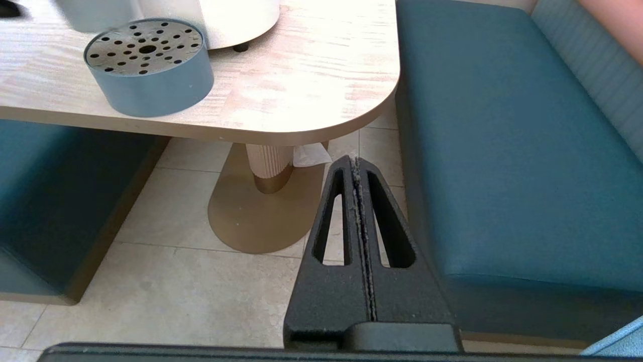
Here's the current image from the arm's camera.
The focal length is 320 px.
Which is closer to where the photo was taken from, the tiled floor at [170, 221] or the spot at pixel [142, 53]?
=> spot at pixel [142, 53]
From where this photo was taken, how far away is the spot at pixel [113, 60]? Report lengths in cm. Digits only.
=> 31.9
How much extra depth does the spot at pixel [401, 125] have over the spot at pixel [180, 103]? Report lengths in cm. Digits only.
=> 73.9
